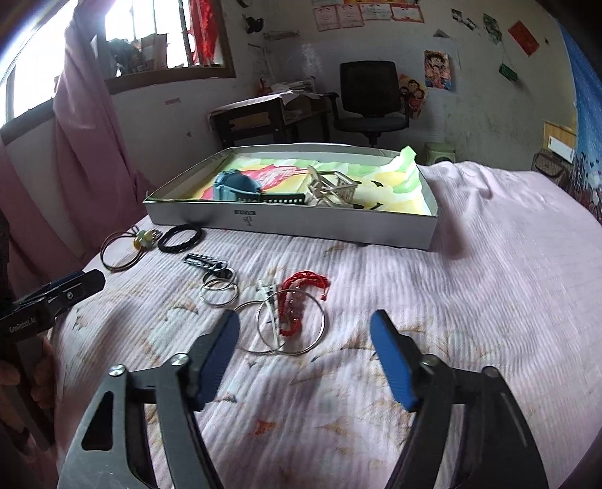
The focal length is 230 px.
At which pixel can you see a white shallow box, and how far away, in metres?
(301, 225), 0.213 metres

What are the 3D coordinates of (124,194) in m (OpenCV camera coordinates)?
(-0.532, -0.177, 0.521)

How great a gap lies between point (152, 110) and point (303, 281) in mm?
975

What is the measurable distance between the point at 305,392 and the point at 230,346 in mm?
48

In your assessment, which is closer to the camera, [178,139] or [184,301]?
[184,301]

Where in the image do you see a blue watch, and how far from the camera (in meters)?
(234, 186), 0.262 meters

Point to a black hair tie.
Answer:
(180, 237)

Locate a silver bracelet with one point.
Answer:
(330, 186)

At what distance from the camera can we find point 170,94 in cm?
70.8

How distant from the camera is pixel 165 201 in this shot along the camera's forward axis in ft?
0.775

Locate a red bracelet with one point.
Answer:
(297, 300)

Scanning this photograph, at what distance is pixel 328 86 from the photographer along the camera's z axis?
1.590 m

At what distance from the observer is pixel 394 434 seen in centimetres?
7.8

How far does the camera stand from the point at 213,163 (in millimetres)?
395

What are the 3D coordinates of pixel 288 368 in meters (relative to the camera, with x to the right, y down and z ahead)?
(-0.008, 0.064, 0.118)

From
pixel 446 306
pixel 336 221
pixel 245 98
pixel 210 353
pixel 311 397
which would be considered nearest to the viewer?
pixel 210 353

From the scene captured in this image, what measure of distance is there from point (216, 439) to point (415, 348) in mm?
97

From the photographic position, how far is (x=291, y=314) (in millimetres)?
153

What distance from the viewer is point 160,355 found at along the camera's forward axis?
0.115 meters

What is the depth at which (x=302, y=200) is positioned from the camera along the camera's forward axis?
25.2 cm

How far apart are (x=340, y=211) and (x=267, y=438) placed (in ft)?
0.565

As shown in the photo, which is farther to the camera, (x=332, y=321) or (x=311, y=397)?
(x=332, y=321)

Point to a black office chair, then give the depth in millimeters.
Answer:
[370, 97], 1419 millimeters
